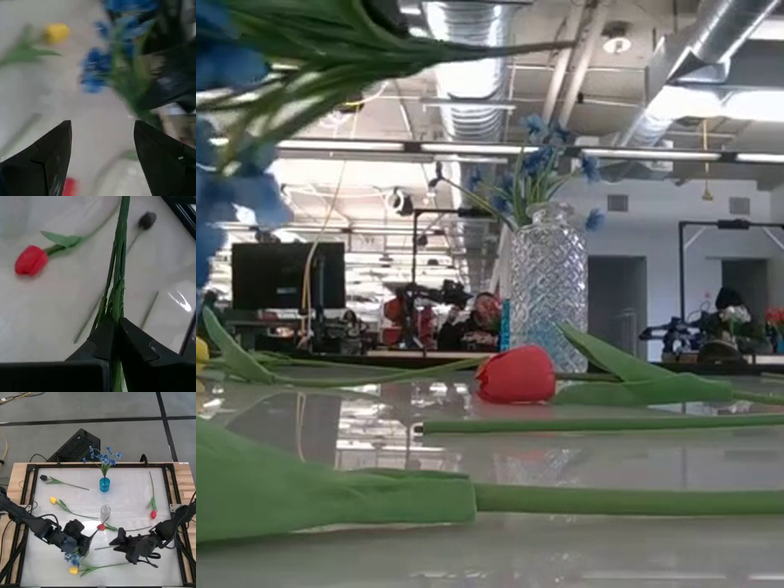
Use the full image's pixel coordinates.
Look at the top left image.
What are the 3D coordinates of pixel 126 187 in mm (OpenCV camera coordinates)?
(77, 243, 481)

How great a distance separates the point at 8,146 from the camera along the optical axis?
9.42 inches

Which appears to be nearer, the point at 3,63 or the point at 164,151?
the point at 164,151

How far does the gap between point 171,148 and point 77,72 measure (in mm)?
339

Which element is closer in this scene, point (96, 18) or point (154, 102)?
point (154, 102)

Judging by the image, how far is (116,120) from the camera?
49.9 centimetres

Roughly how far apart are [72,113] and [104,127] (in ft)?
0.382

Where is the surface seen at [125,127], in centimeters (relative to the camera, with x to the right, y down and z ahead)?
(8.1, 8.8, 53.4)

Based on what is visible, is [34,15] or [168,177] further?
[34,15]

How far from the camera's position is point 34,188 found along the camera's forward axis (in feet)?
0.160

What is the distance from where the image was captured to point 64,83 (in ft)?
1.158

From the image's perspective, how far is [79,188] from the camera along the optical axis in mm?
338

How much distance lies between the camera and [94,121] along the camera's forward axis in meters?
0.416

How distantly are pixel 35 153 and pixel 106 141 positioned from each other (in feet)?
1.278

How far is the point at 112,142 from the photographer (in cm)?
46.2

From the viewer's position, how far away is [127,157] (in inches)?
20.04

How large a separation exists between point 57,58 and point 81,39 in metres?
0.109
